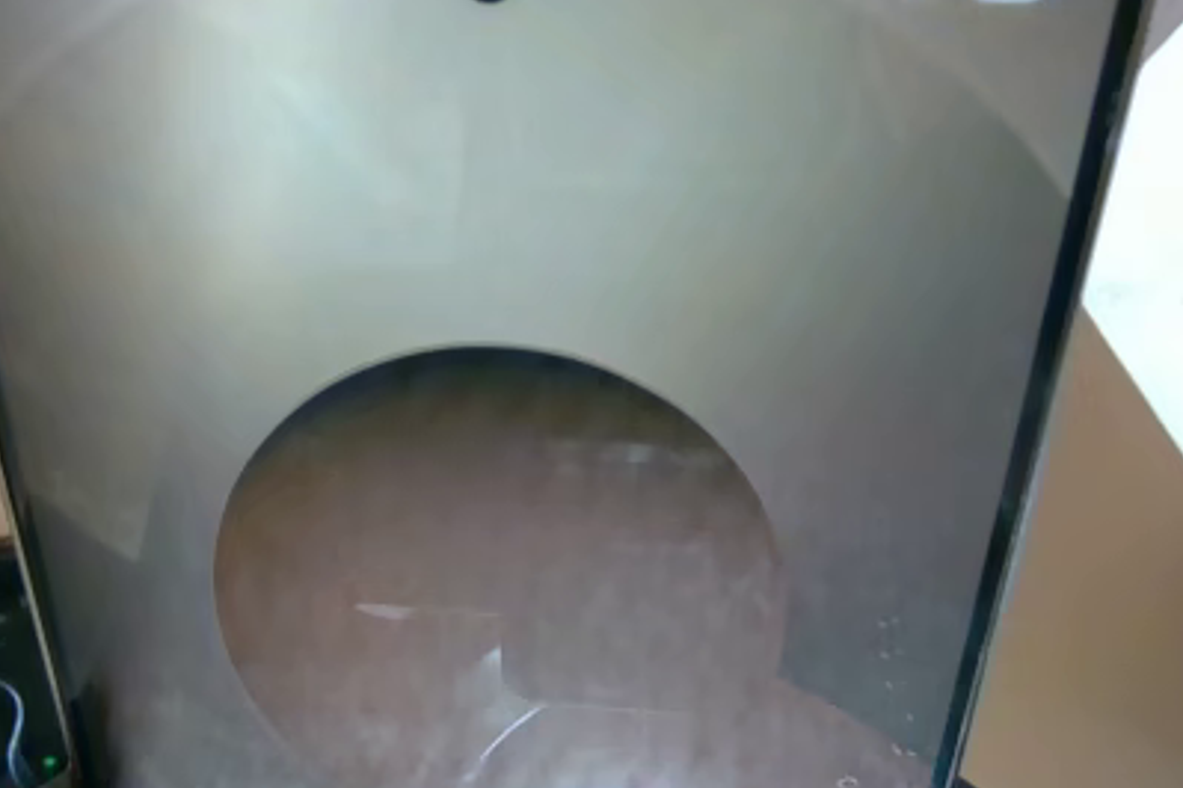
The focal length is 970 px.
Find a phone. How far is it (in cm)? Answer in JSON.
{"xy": [517, 265], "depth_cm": 6.7}
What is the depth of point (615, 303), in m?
0.068
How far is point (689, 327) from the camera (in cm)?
6.8
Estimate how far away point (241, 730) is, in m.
0.084
